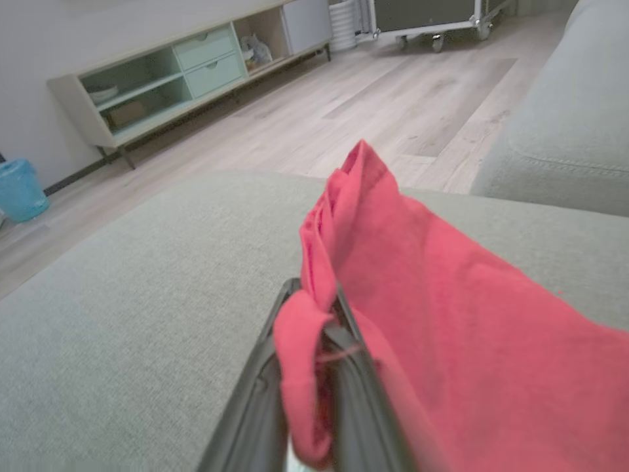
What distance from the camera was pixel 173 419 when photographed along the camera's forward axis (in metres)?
0.181

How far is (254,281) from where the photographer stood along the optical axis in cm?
26.1

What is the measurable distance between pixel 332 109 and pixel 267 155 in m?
0.537

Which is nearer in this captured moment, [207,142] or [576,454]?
[576,454]

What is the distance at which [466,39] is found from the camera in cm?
235.6

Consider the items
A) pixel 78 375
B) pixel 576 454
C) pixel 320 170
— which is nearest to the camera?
pixel 576 454

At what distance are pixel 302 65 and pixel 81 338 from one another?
304.7 cm

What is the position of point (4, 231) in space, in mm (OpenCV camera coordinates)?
(-1560, -29, 1543)

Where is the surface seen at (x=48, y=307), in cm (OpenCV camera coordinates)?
(-27.1, 7.2, 31.2)

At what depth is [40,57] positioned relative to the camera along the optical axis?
160.9cm

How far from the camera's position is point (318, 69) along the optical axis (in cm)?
266.3

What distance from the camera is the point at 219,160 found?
1.587 m

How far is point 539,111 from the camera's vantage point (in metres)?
0.481

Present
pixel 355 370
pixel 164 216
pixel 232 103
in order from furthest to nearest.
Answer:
1. pixel 232 103
2. pixel 164 216
3. pixel 355 370

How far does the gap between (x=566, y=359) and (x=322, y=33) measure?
9.704 ft

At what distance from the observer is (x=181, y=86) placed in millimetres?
1919

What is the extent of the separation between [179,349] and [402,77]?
2.133 metres

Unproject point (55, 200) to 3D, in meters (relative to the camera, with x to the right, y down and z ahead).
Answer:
(-1.393, -0.194, 1.690)

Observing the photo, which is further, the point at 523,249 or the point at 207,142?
the point at 207,142

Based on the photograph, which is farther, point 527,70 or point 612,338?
point 527,70

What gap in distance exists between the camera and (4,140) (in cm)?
156.3

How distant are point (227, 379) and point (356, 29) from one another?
3552 mm

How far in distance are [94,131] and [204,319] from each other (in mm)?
1911
